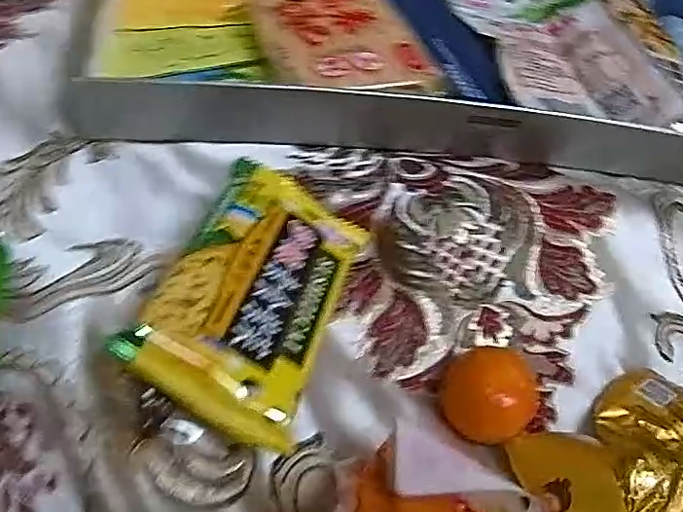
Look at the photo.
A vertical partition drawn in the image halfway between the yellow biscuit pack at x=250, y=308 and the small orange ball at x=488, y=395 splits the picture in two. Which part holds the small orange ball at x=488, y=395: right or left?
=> Right.
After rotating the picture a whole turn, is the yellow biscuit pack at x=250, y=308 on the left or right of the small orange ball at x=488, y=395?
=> Left.
